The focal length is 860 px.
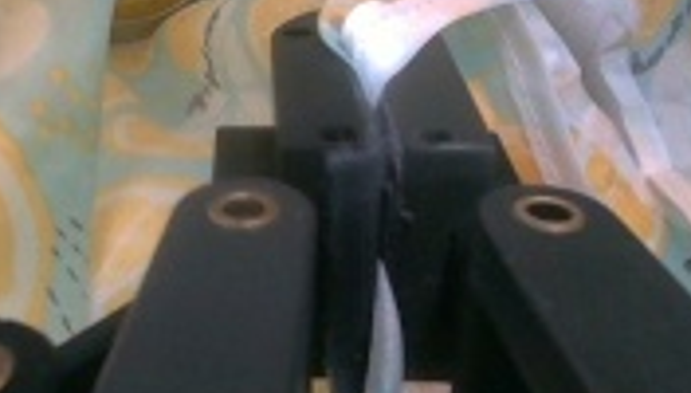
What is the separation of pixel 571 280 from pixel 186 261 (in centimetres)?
3.4

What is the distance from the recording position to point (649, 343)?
68 mm

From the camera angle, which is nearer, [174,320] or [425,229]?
[174,320]

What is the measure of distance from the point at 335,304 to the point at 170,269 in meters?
0.03

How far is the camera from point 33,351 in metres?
0.07

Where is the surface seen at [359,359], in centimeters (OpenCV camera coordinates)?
(0.1, 1.8, 9.5)

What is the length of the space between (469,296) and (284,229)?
0.071ft

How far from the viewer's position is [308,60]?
4.52 inches

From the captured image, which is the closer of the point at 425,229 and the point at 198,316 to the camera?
the point at 198,316

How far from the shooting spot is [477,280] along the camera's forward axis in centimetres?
8.5

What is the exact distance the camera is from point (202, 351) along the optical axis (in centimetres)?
6.4

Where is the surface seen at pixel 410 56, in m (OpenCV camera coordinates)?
(0.009, -0.019, 0.117)

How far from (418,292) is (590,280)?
26 millimetres

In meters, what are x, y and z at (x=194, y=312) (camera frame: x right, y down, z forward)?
(-0.012, 0.009, 0.068)

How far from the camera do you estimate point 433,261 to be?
0.318 feet

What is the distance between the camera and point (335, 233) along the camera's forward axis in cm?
9.2

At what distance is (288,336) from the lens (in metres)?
0.07

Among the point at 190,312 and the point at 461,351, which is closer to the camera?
the point at 190,312

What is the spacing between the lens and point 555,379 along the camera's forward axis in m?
0.07
